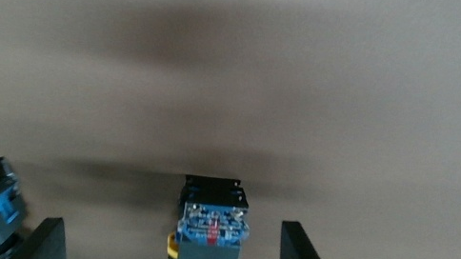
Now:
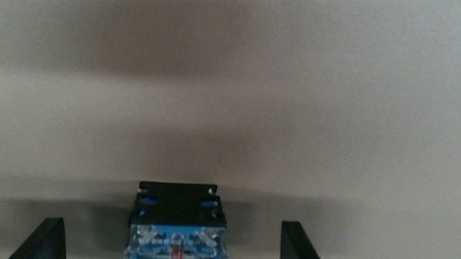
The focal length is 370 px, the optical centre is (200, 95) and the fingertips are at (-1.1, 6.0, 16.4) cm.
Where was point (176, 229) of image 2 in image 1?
[214, 208]
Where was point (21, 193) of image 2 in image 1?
[92, 158]
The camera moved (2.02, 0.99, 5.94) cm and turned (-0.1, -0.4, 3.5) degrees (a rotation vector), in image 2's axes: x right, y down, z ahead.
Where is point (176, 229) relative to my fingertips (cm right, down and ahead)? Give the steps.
Same point in image 1: (214, 208)
Lens distortion: small
Without the rotation = (214, 208) rotated by (0.1, 0.4, -3.5) degrees = (223, 206)
Parallax in x = 223 - 176 = 47 px
Pixels from centre = 223 - 200 = 23 px
Depth = (focal length * move right - pixels from centre * move ahead) / parallax = (370 * 2.02 - 23 * 5.94) / 47 = (747.4 - 136.62) / 47 = 610.78 / 47 = 13.0 cm
Right of the camera = (x - centre x) * depth / focal length = (176 - 200) * 13.0 / 370 = -0.8 cm
Down from the camera = (y - centre y) * depth / focal length = (229 - 95) * 13.0 / 370 = 4.7 cm
From the fingertips = (right, down, depth) - fingertips = (-0.8, 4.7, 13.0) - (-1.1, 6.0, 16.4) = (0.3, -1.3, -3.4) cm
Between the fingers? maybe
